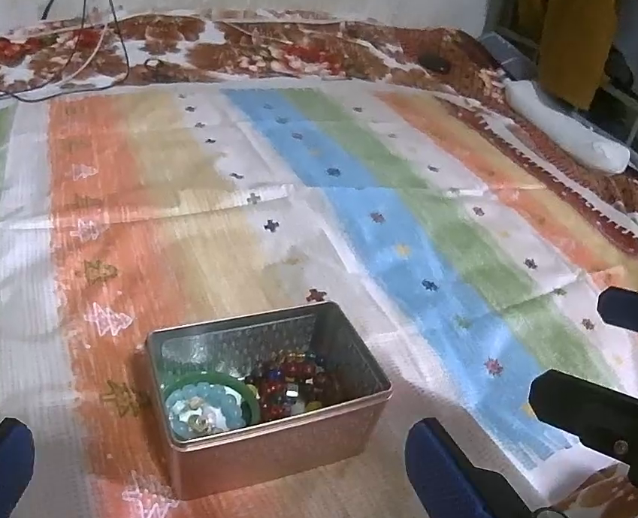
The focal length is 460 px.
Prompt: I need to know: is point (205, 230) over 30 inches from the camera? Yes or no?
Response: No

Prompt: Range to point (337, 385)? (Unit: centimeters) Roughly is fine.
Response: ~33 centimeters

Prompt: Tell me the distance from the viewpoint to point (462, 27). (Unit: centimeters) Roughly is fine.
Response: ~134 centimeters

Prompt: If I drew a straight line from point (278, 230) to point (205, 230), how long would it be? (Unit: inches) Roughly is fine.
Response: ~3 inches

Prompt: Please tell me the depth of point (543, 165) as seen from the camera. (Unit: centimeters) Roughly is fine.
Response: ~90 centimeters

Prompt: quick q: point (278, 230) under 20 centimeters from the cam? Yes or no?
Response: No

